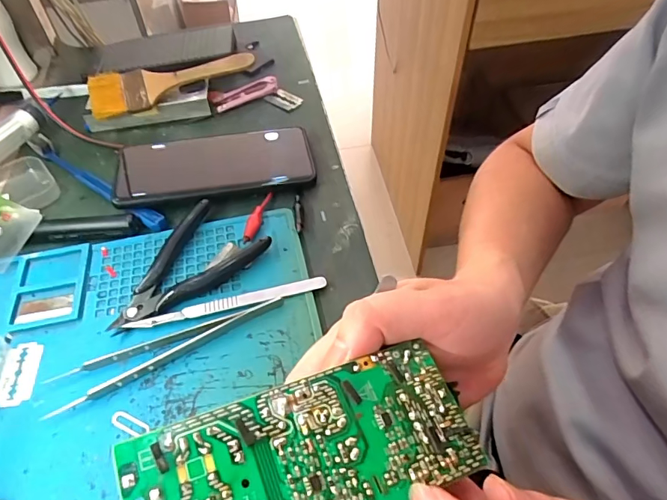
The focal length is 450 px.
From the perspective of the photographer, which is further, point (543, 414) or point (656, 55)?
point (543, 414)

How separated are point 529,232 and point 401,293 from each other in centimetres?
15.9

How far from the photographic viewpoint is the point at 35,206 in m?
0.366

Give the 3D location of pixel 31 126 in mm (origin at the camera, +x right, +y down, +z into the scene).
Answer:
(-287, -117, 408)

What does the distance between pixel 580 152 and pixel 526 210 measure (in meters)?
0.054

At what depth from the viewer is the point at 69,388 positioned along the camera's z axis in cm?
26.8

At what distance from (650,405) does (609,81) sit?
0.202m

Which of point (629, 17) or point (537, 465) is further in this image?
point (629, 17)

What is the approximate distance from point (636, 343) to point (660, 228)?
72 millimetres

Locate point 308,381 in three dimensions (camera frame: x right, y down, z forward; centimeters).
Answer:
(-1.1, 5.4, 18.7)

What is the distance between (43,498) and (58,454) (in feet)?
0.073

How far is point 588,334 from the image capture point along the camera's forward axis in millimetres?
351

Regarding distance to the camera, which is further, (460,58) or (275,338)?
(460,58)

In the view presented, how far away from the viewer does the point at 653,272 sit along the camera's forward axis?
29.4cm

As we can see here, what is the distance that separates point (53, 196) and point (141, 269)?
0.127m

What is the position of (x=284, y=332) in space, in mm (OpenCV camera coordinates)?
(-32, 53, 289)

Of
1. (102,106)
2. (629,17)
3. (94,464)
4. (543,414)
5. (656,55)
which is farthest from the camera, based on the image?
(629,17)

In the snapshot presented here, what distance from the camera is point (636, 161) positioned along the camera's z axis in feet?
1.012

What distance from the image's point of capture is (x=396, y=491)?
0.565 ft

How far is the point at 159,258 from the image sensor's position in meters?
0.325

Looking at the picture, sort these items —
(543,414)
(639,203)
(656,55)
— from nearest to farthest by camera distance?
(656,55), (639,203), (543,414)

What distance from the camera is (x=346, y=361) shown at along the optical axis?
0.641ft

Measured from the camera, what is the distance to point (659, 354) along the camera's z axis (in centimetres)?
27.8
